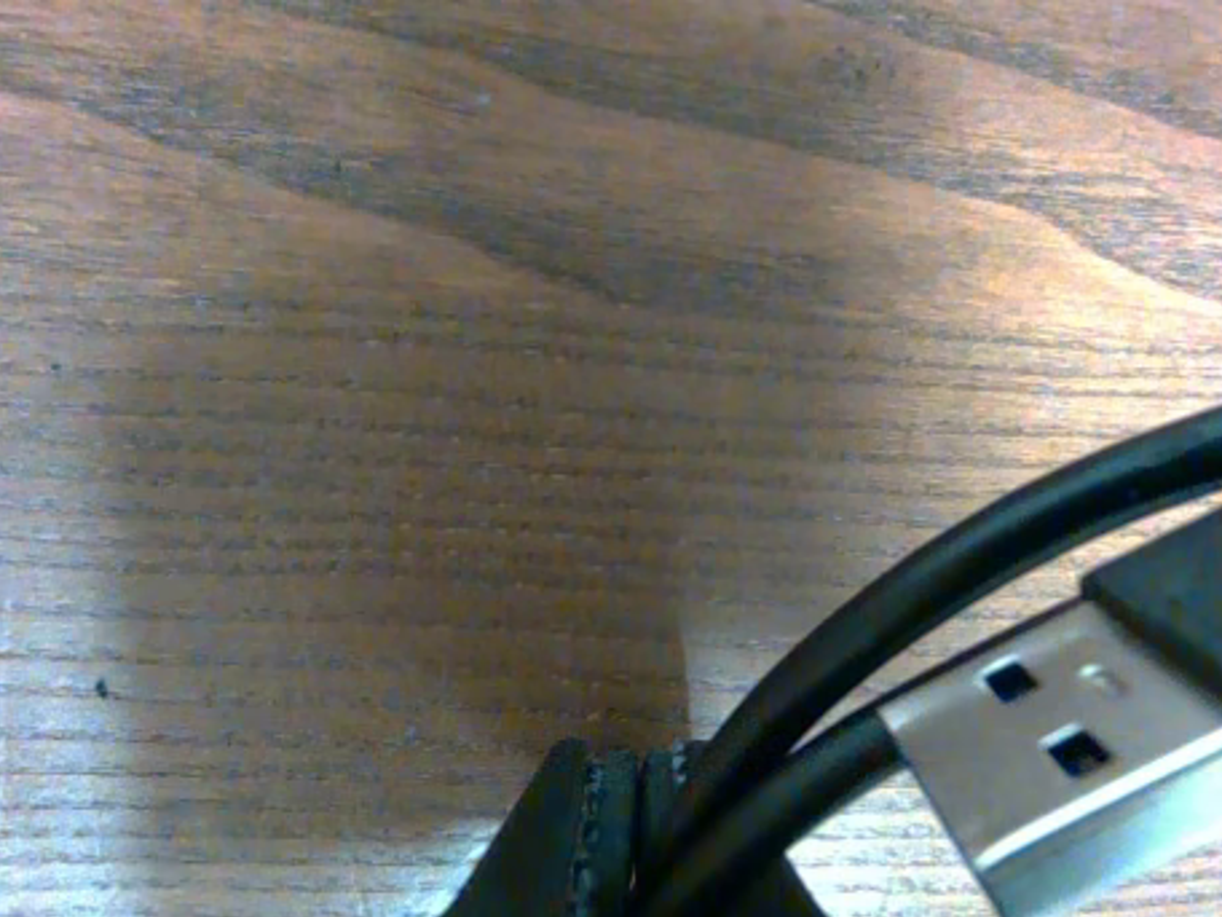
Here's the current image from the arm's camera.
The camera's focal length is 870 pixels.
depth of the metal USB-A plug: 0.058 m
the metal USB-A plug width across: 0.019 m
